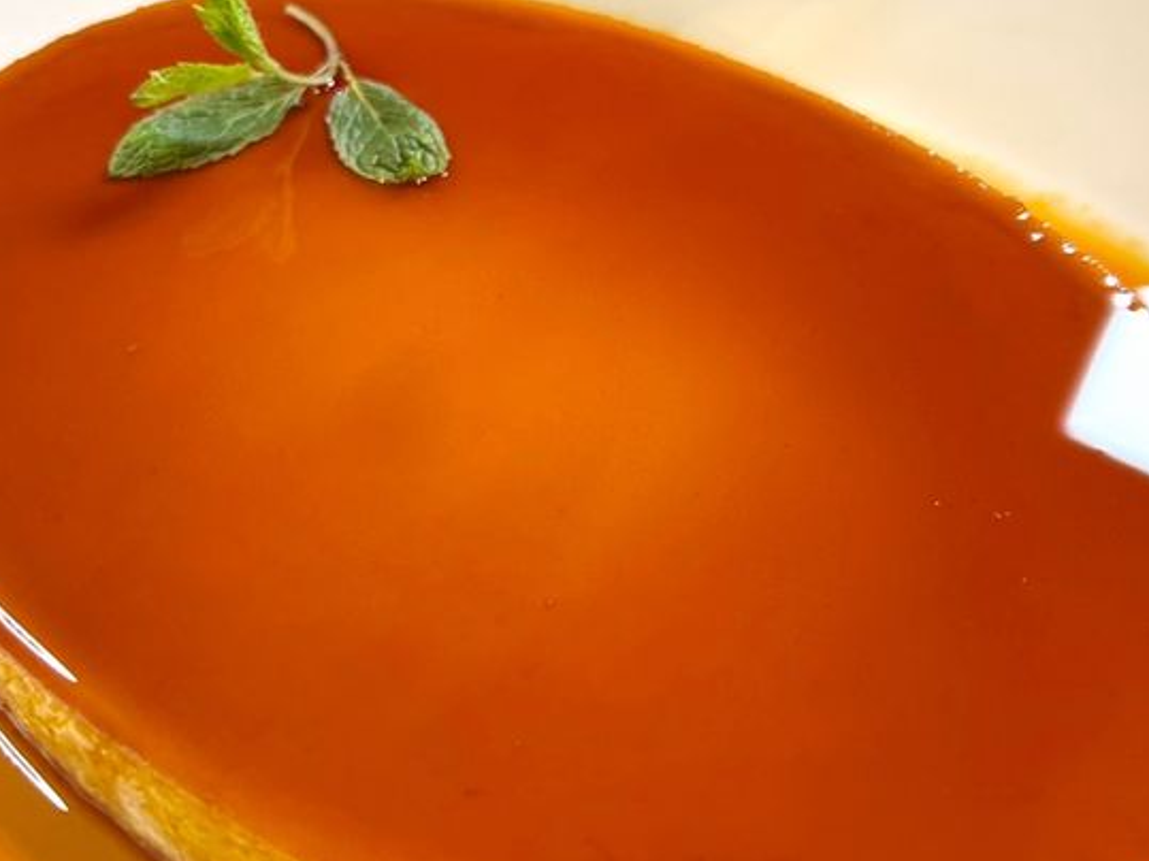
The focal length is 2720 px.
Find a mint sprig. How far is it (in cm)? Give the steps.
Position in the image: (269, 96)
Opposite edges: (146, 79), (440, 131)
Size in pixels = sqrt((440 - 146)^2 + (131 - 79)^2) = 299 px
Physical size ≈ 3.8 cm
Depth = focal length * physical size / size in pixels = 2720 * 3.8 / 299 = 34.6 cm
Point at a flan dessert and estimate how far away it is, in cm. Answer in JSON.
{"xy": [597, 557], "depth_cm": 30.2}
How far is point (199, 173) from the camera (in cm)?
34.6
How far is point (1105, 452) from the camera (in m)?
0.31
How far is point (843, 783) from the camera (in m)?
0.28
